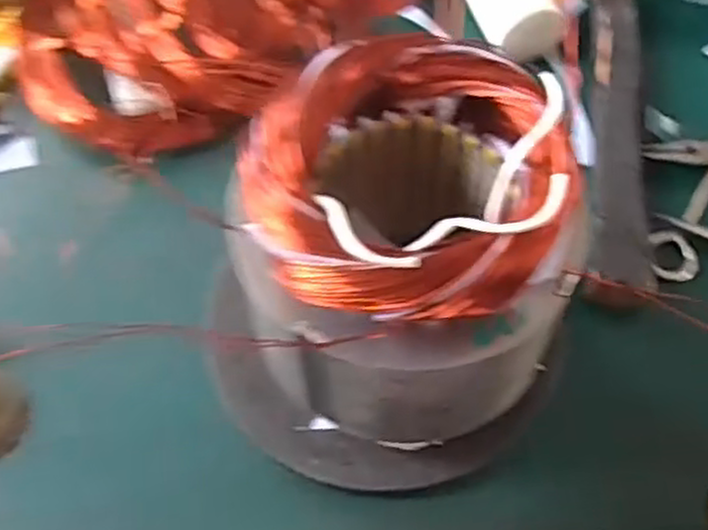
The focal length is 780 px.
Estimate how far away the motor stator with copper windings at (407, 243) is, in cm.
35.1
